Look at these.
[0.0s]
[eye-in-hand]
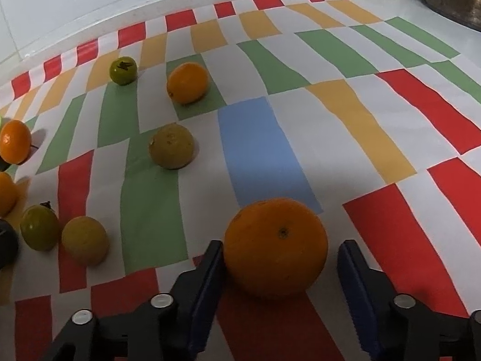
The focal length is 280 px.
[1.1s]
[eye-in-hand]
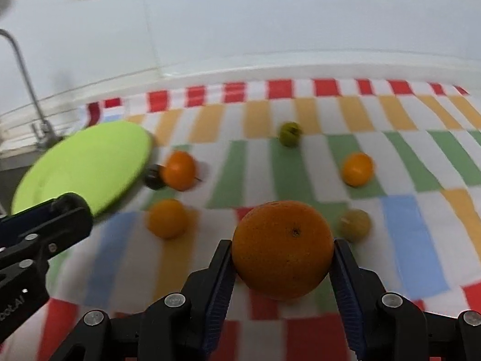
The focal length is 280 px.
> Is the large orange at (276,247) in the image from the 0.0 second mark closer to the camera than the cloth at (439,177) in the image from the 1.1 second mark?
Yes.
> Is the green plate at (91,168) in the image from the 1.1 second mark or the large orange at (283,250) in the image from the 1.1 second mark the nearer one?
large orange
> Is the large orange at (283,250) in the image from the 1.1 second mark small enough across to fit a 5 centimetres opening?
Yes.
